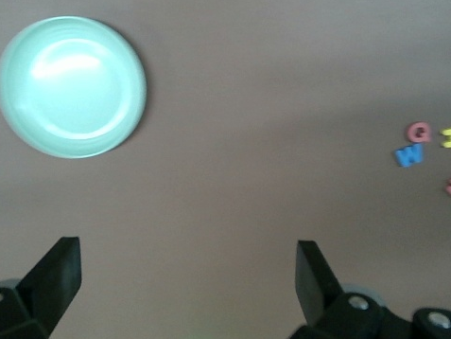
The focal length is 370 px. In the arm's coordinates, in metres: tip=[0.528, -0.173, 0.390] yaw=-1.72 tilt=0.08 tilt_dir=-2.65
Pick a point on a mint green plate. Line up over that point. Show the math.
Mint green plate: at (71, 81)
Where the gripper would land: (192, 121)
Error right in the image ≈ -0.172 m
Error up in the image ≈ 0.064 m
Image right, in the arm's axes = (cos(yaw), sin(yaw)) = (cos(-1.72), sin(-1.72)) = (-0.149, -0.989)
Image up, in the arm's axes = (-sin(yaw), cos(yaw)) = (0.989, -0.149)
Move = error right × image right + error up × image up = -0.172 × (-0.149, -0.989) + 0.064 × (0.989, -0.149) = (0.089, 0.161) m
New position = tip + move = (0.528, -0.173) + (0.089, 0.161) = (0.617, -0.012) m
Length of the move = √(0.089² + 0.161²) = 0.184 m
Already lined up (within 0.02 m)? 0.184 ≥ 0.02, so no
